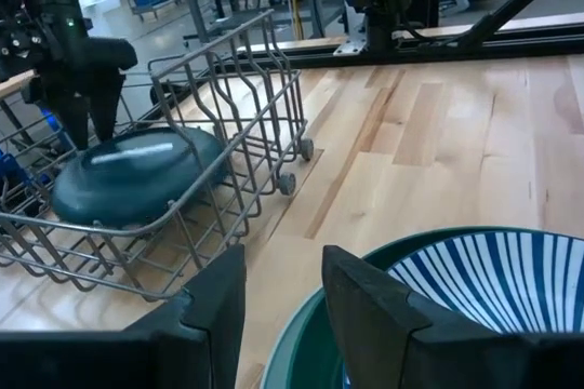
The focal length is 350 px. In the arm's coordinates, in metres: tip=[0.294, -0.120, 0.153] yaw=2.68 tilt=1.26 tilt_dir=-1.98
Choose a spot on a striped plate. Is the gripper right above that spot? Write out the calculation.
Striped plate: pixel (513, 279)
Going straight down, the gripper lands: below the picture
Error right in the picture ~ 0.137 m
Error up in the picture ~ 0.069 m
Picture right, in the arm's axes = (cos(yaw), sin(yaw)) = (cos(2.68), sin(2.68)) = (-0.895, 0.445)
Picture up, in the arm's axes = (-sin(yaw), cos(yaw)) = (-0.445, -0.895)
Move = error right * picture right + error up * picture up = 0.137 * (-0.895, 0.445) + 0.069 * (-0.445, -0.895) = (-0.153, -0.001) m
Target = tip + move = (0.294, -0.120) + (-0.153, -0.001) = (0.141, -0.121) m
Length of the move = sqrt((-0.153)**2 + (-0.001)**2) = 0.153 m
Lined up (within 0.02 m)? 0.153 >= 0.02, so no
